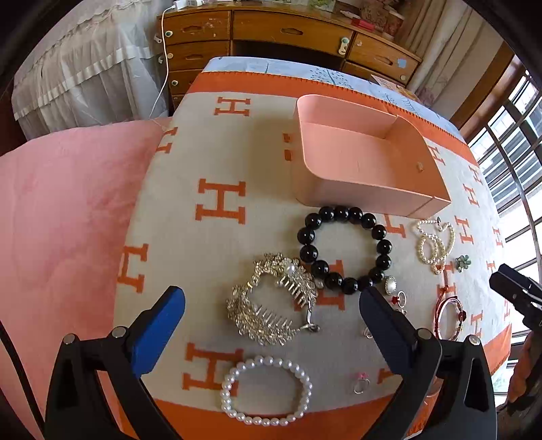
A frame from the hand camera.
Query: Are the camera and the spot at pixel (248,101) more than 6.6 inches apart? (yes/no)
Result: yes
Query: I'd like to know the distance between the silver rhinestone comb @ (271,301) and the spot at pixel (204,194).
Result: around 4.5 inches
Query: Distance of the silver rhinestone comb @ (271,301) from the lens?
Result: around 6.3 inches
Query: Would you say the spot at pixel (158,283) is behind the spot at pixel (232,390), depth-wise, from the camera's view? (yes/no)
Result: yes
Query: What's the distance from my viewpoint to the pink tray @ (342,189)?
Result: around 6.5 inches
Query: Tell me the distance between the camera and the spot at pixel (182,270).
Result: around 6.3 inches
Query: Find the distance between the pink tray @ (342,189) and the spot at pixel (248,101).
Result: around 7.5 inches
